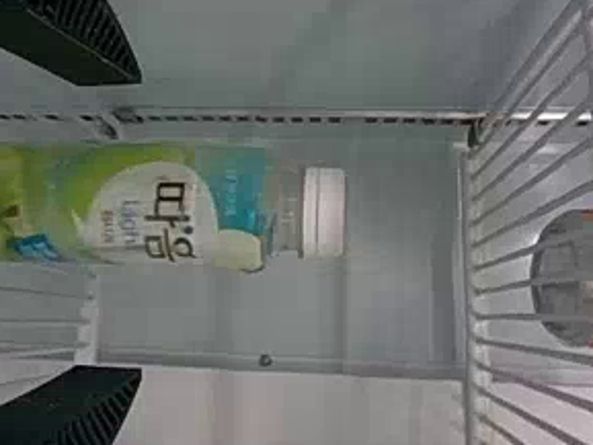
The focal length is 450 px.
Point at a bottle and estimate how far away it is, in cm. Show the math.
Pixel: (165, 201)
Edge pixels: (138, 262), (144, 143)
Apparent size = sqrt((144 - 138)^2 + (262 - 143)^2) = 119 px
Real size: about 5.0 cm
Distance = focal length * real size / apparent size = 450 * 5.0 / 119 = 18.9 cm
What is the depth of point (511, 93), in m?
0.27
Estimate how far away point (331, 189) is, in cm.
18.6
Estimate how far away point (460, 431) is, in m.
0.31
